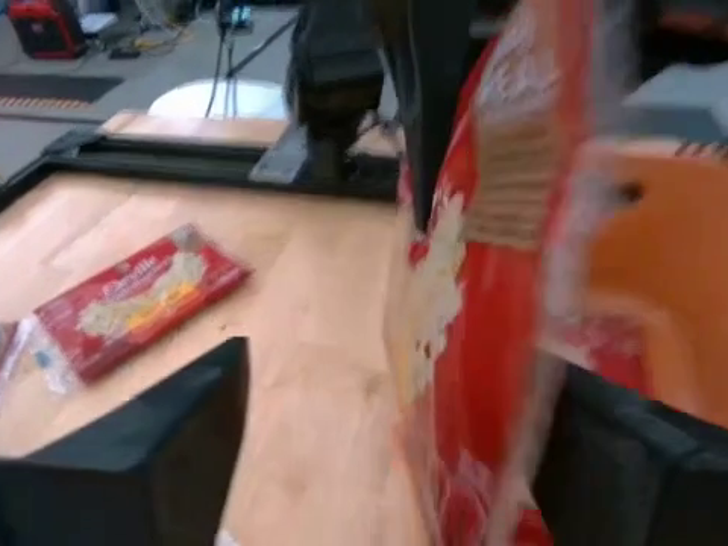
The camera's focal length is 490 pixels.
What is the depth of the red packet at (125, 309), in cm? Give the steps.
Actual span ≈ 17.0 cm
Edge pixels: (38, 360), (225, 253)
Span in pixels = √((225 - 38)² + (360 - 253)²) = 215 px
Depth = focal length × actual span / span in pixels = 490 × 17.0 / 215 = 38.7 cm
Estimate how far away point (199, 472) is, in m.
0.08
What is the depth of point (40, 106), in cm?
306.7
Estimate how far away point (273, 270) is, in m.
0.44
